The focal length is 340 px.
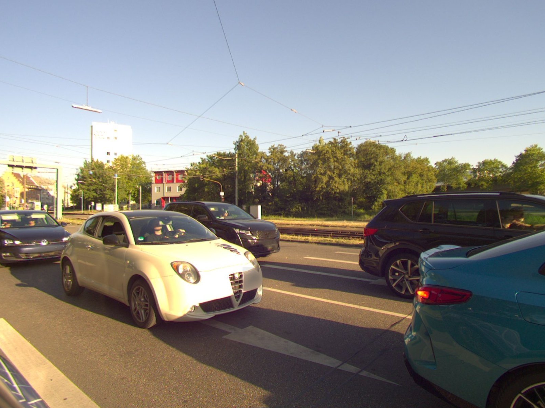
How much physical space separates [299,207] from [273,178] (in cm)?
897

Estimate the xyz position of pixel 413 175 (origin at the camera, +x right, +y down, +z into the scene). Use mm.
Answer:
(24480, -4885, 58799)

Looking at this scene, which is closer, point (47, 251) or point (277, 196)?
point (47, 251)

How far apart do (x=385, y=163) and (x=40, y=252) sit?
4511 cm

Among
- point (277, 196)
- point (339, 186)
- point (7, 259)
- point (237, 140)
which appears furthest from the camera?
point (237, 140)

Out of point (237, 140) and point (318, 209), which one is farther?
point (237, 140)

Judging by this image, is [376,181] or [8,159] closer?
[8,159]

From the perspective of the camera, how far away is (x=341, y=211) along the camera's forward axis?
46.7 metres

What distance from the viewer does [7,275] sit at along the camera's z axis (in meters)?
7.76

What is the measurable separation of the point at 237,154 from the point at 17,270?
5323 cm

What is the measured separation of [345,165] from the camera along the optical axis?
46.3 metres

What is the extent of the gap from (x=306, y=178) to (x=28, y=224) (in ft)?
154

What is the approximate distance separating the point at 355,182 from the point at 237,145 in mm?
22786

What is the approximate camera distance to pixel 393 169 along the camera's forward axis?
47.3m

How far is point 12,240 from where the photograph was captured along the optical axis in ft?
27.8

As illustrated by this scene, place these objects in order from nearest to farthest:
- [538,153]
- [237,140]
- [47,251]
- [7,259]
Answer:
[7,259]
[47,251]
[237,140]
[538,153]

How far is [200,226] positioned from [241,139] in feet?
194

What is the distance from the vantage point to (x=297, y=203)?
50.9 meters

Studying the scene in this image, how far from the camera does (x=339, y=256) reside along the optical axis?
10.2 metres

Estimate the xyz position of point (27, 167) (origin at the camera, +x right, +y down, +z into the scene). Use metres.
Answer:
(-25.74, -3.72, 36.07)

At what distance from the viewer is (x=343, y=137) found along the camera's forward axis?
156ft

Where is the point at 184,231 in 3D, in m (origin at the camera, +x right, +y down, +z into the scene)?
(-1.60, 0.48, 6.24)

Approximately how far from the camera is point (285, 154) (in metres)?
57.0
